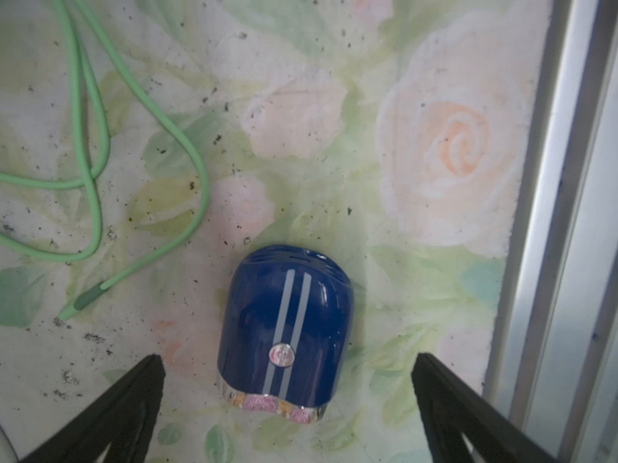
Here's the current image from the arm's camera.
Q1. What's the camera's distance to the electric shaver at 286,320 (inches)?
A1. ~3.9 in.

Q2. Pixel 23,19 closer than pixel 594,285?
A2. Yes.

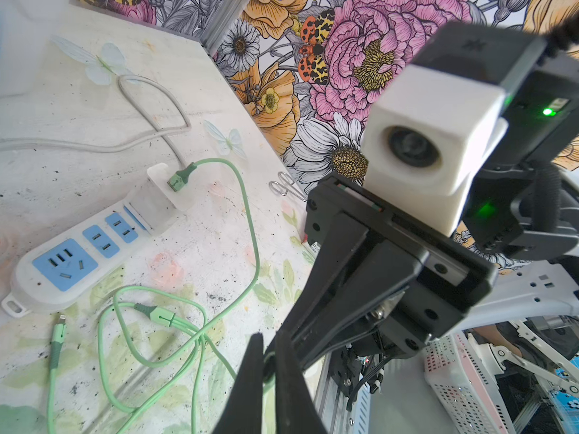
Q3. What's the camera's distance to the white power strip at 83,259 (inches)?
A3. ~8.3 in.

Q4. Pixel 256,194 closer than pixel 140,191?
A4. No.

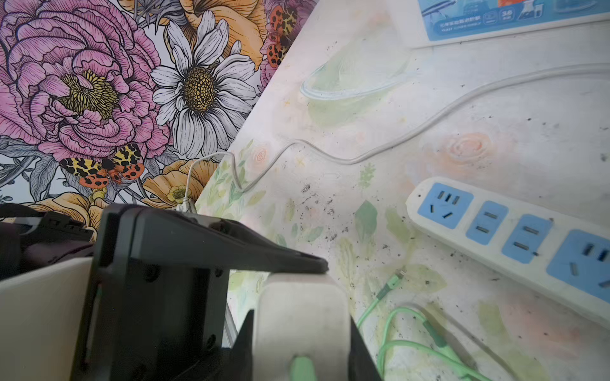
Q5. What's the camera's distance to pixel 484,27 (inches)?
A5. ~9.7 in.

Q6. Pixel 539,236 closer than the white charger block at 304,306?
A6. No.

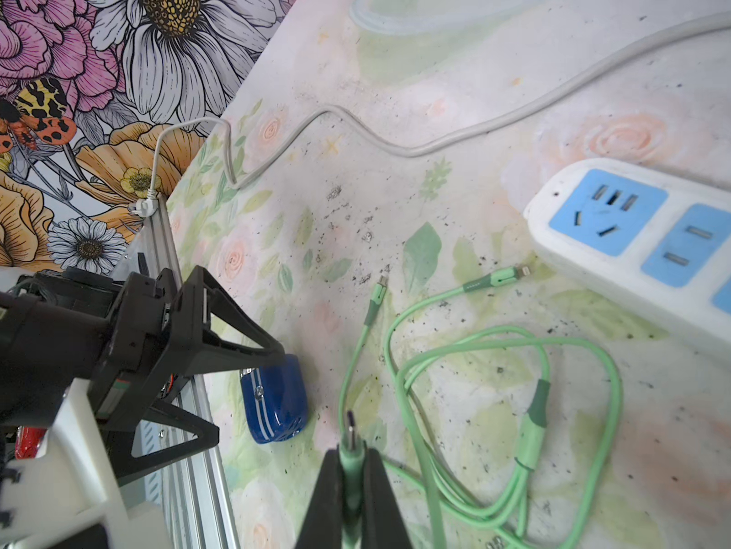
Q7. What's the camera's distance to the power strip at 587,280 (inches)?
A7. ~6.4 in.

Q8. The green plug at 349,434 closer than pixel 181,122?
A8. Yes.

